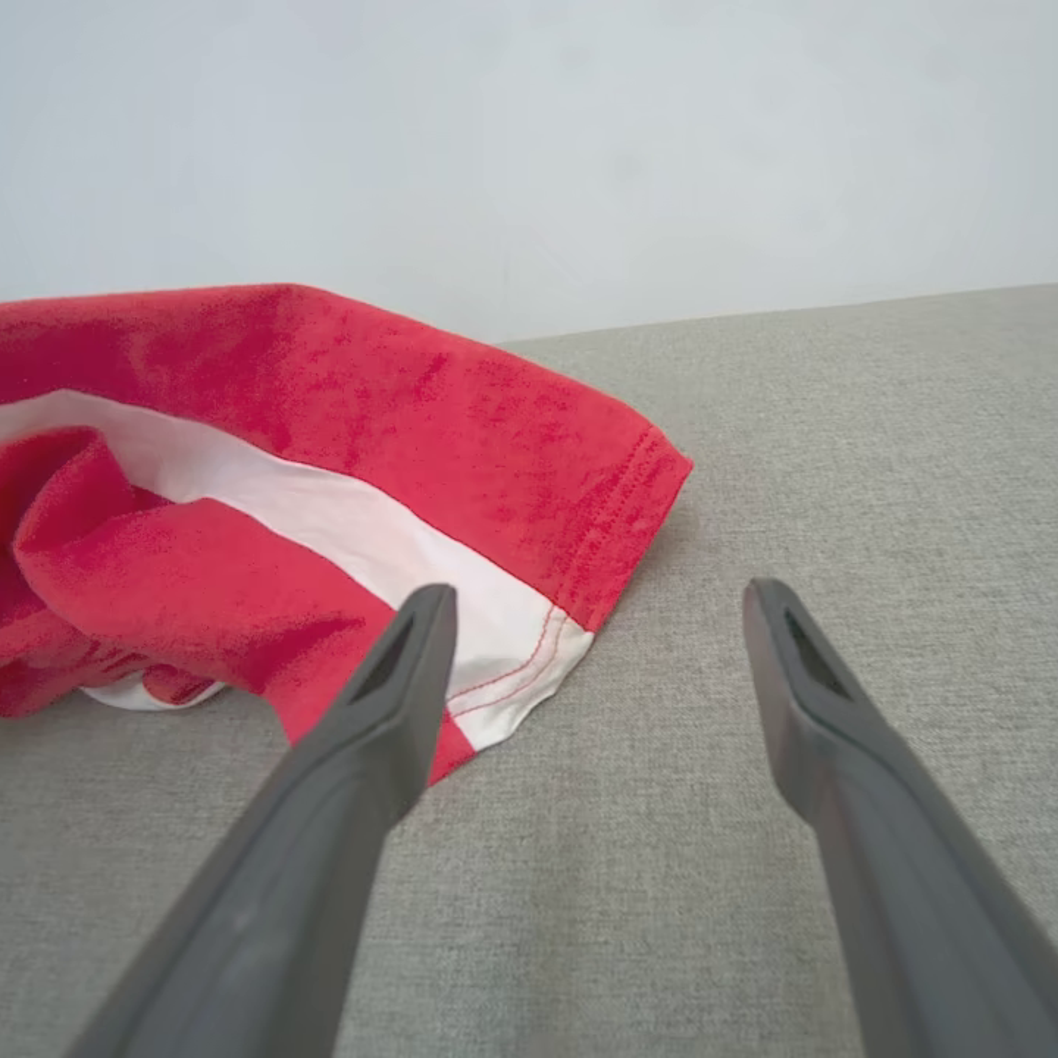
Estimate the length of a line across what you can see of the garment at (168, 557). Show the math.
Real span ~ 12.1 cm
Endpoints: (151, 707), (201, 290)
Span in pixels = sqrt((201 - 151)**2 + (707 - 290)**2) = 420 px
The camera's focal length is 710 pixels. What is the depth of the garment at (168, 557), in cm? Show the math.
Depth = focal length * real span / span in pixels = 710 * 12.1 / 420 = 20.5 cm
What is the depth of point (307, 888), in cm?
6.5
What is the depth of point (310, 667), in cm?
19.0
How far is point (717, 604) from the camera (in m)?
0.216
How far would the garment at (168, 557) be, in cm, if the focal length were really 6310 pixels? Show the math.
Depth = focal length * real span / span in pixels = 6310 * 12.1 / 420 = 181.8 cm
